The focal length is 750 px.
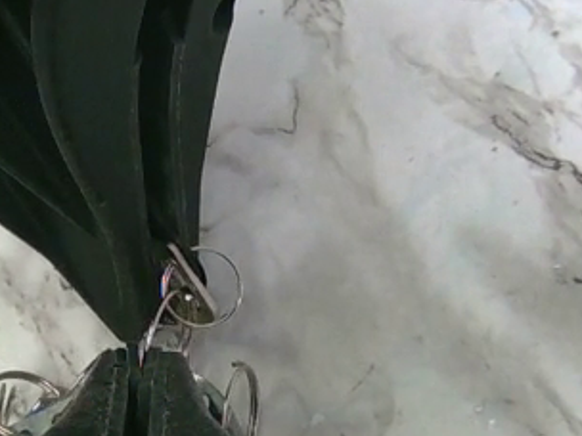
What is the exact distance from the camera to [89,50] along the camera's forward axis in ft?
0.349

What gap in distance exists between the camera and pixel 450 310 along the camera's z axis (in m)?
0.177

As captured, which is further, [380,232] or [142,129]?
[380,232]

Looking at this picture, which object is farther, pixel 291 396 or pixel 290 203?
pixel 290 203

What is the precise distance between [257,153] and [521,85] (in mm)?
69

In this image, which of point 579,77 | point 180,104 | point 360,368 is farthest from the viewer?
point 579,77

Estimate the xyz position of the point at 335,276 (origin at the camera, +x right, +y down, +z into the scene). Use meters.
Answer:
(0.011, 0.014, 0.187)

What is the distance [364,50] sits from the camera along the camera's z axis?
216 mm

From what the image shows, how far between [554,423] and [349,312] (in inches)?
1.96

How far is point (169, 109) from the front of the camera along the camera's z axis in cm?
13.9

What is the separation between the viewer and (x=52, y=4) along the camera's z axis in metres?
0.092

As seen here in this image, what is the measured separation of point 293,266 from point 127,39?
9.1cm

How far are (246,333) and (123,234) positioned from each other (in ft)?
0.175

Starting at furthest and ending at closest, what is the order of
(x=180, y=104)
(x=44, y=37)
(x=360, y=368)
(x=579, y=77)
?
(x=579, y=77), (x=360, y=368), (x=180, y=104), (x=44, y=37)

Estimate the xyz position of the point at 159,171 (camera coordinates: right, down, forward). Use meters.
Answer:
(-0.026, -0.009, 0.149)

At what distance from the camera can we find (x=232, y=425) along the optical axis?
17.5 centimetres

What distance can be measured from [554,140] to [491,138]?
14 mm

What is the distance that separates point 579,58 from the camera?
0.657ft

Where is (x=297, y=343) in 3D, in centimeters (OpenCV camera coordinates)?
(0.1, 3.0, 18.1)

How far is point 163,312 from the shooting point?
16.8 centimetres

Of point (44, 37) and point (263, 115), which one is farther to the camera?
point (263, 115)

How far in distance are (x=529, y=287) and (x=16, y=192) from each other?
11.7cm

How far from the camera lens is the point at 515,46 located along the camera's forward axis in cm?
20.6
